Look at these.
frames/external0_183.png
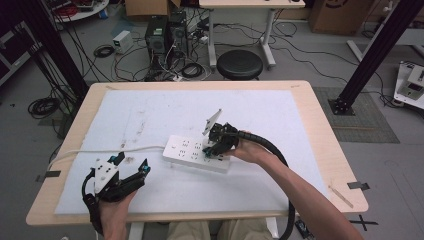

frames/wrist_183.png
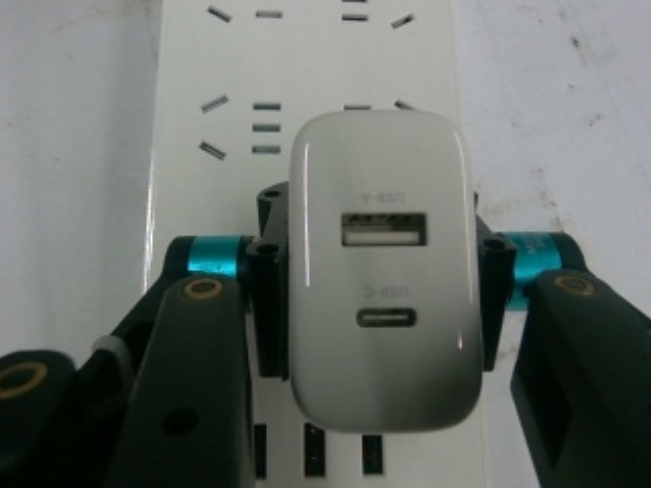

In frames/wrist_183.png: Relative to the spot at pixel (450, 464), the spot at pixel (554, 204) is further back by 48 mm.
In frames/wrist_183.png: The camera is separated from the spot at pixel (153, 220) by 114 mm.
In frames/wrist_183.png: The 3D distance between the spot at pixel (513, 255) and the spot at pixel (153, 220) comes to 86 mm.
